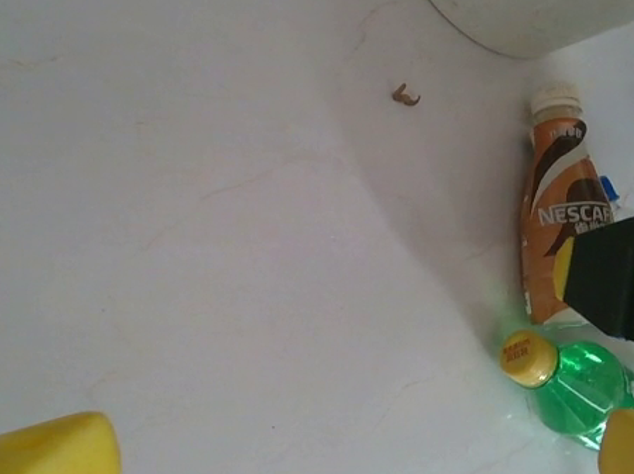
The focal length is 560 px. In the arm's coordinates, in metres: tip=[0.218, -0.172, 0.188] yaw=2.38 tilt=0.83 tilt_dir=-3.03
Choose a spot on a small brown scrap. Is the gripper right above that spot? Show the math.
Small brown scrap: pixel (399, 94)
Going straight down, the gripper lands at: (125, 372)
Offset right in the picture ≈ 0.147 m
Offset up in the picture ≈ 0.155 m
Picture right, in the arm's axes = (cos(yaw), sin(yaw)) = (cos(2.38), sin(2.38)) = (-0.724, 0.690)
Picture up, in the arm's axes = (-sin(yaw), cos(yaw)) = (-0.690, -0.724)
Move = offset right × picture right + offset up × picture up = 0.147 × (-0.724, 0.690) + 0.155 × (-0.690, -0.724) = (-0.213, -0.011) m
Goal = tip + move = (0.218, -0.172) + (-0.213, -0.011) = (0.005, -0.183) m
Length of the move = √((-0.213)² + (-0.011)²) = 0.213 m
Lined up (within 0.02 m)? 0.213 ≥ 0.02, so no
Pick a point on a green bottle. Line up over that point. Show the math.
Green bottle: pixel (578, 383)
Going straight down, the gripper lands at: (125, 372)
Offset right in the picture ≈ 0.240 m
Offset up in the picture ≈ -0.017 m
Picture right, in the arm's axes = (cos(yaw), sin(yaw)) = (cos(2.38), sin(2.38)) = (-0.724, 0.690)
Picture up, in the arm's axes = (-sin(yaw), cos(yaw)) = (-0.690, -0.724)
Move = offset right × picture right + offset up × picture up = 0.240 × (-0.724, 0.690) + (-0.017) × (-0.690, -0.724) = (-0.162, 0.178) m
Goal = tip + move = (0.218, -0.172) + (-0.162, 0.178) = (0.056, 0.006) m
Length of the move = √((-0.162)² + 0.178²) = 0.241 m
Lined up before moving (within 0.02 m)? 0.241 ≥ 0.02, so no
